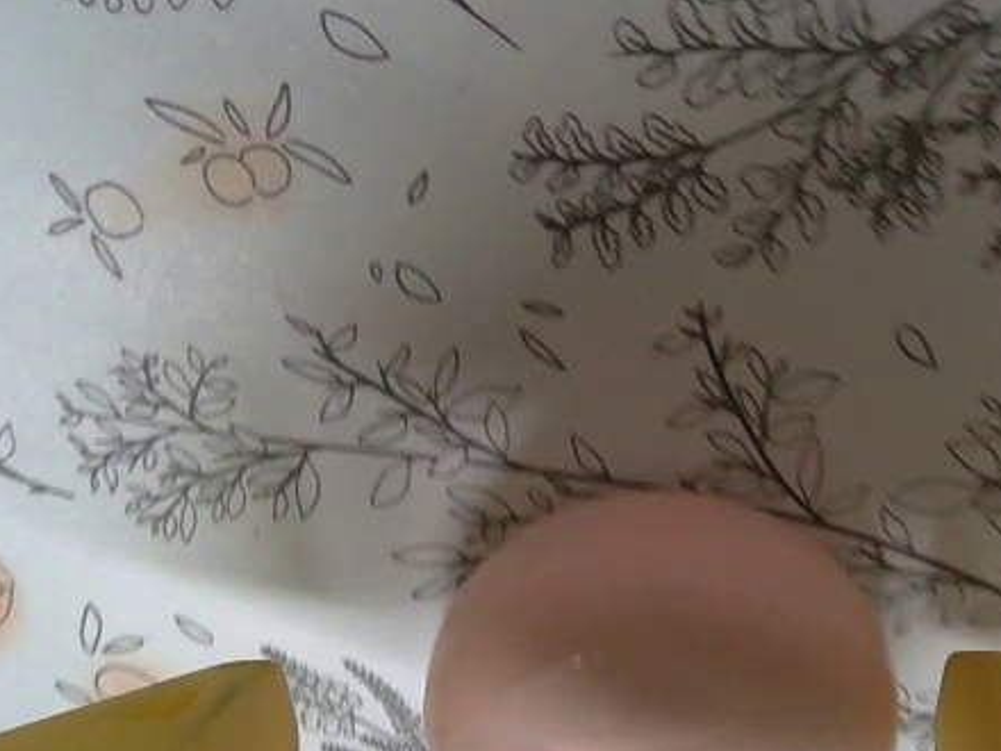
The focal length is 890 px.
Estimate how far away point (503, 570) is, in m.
0.09
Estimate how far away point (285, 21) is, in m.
0.08
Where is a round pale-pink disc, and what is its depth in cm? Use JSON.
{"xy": [656, 690], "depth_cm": 7.8}
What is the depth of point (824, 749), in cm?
8.1
